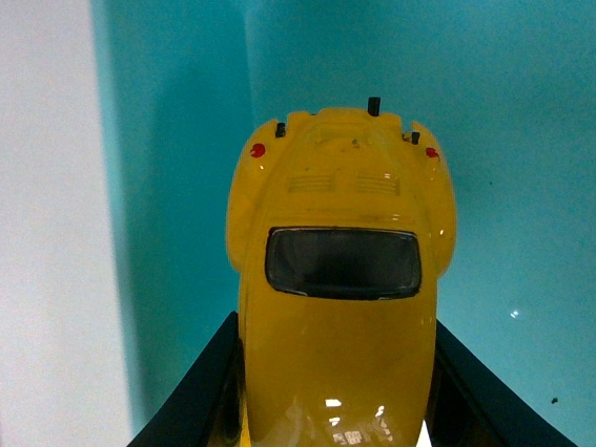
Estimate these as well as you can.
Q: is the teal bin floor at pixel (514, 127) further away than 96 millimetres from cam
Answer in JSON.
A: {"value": true}
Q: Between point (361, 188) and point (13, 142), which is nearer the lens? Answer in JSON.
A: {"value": "point (361, 188)"}
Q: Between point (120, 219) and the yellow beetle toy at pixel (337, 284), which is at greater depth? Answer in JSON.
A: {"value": "point (120, 219)"}
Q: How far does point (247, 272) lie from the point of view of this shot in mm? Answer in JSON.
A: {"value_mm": 76}
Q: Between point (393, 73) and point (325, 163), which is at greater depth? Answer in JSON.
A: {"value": "point (393, 73)"}
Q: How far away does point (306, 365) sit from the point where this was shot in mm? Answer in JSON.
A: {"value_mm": 72}
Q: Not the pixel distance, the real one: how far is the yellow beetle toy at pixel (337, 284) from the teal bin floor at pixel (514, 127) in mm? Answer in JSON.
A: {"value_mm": 141}
